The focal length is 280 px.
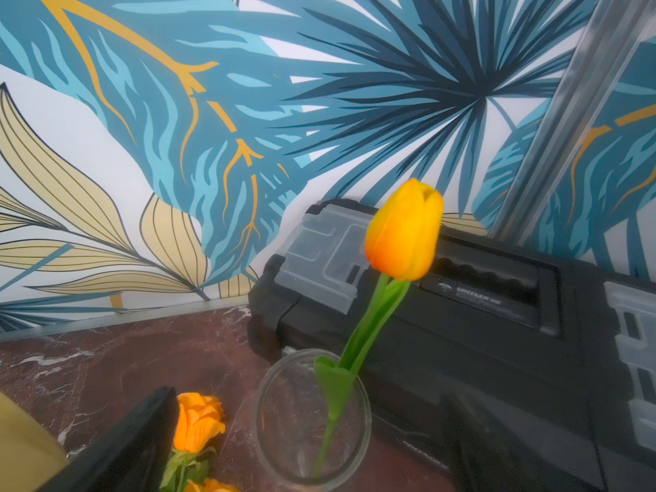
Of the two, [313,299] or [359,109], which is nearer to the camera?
[313,299]

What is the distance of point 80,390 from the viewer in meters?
0.377

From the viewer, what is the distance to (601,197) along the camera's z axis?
36.8 cm

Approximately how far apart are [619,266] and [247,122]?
0.474 metres

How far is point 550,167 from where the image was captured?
0.402m

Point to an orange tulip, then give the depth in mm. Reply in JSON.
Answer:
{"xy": [404, 229], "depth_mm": 127}

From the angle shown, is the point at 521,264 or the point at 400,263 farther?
the point at 521,264

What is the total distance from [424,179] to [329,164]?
149 mm

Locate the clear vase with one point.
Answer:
(284,426)

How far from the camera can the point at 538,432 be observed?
0.197 meters

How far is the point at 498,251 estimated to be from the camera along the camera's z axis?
0.974 feet

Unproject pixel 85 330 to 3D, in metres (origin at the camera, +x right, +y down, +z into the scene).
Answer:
(-0.418, 0.135, 0.441)

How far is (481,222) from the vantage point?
0.500m

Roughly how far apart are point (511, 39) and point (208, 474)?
577mm

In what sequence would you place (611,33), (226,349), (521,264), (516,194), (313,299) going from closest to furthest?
(313,299)
(521,264)
(611,33)
(226,349)
(516,194)

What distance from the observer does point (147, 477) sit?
0.077 metres

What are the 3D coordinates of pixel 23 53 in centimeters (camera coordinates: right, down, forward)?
(-29.4, -17.3, 23.9)

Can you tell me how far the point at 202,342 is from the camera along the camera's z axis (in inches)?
16.86

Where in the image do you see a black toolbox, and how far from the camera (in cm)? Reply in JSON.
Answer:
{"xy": [472, 340], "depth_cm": 23.3}

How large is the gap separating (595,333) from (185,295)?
21.00 inches
